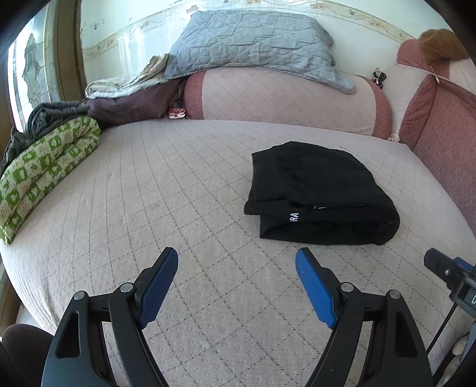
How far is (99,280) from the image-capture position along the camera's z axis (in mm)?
157

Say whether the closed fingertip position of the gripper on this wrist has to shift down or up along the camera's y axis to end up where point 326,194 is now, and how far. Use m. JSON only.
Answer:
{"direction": "up", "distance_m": 0.041}

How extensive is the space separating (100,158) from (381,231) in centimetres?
65.1

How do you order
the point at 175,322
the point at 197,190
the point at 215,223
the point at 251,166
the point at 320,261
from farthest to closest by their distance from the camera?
the point at 251,166
the point at 197,190
the point at 215,223
the point at 320,261
the point at 175,322

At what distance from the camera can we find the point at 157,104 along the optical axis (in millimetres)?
543

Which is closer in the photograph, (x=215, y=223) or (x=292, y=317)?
(x=292, y=317)

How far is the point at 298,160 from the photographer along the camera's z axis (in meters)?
0.26

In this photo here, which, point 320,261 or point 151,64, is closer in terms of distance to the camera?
point 320,261

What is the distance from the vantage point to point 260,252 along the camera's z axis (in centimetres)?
20.1

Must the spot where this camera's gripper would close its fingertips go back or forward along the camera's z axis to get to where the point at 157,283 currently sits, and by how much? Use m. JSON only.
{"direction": "back", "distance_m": 0.052}

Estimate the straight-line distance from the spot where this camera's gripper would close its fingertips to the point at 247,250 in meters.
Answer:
0.08

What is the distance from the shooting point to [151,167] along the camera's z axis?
0.35 metres

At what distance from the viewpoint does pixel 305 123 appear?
21.80 inches

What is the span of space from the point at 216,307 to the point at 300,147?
24.9 centimetres

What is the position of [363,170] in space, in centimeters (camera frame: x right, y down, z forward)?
(20.1, -4.7, 23.7)

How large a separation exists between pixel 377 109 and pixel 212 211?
673 millimetres

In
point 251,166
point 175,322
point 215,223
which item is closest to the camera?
point 175,322

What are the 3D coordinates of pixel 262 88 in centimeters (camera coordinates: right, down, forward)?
(8.2, -36.8, 52.3)

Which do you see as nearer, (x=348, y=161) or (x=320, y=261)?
(x=320, y=261)

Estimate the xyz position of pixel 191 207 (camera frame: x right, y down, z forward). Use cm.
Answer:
(-6.5, 1.1, 25.9)

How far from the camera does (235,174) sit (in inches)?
12.61

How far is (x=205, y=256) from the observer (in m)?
0.20

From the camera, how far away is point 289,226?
0.681ft

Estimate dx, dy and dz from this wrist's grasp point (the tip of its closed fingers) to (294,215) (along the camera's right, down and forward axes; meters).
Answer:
(0.061, -0.019, 0.057)

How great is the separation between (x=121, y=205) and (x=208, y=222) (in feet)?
0.53

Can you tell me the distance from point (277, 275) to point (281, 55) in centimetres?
60.8

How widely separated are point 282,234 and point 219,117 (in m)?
0.53
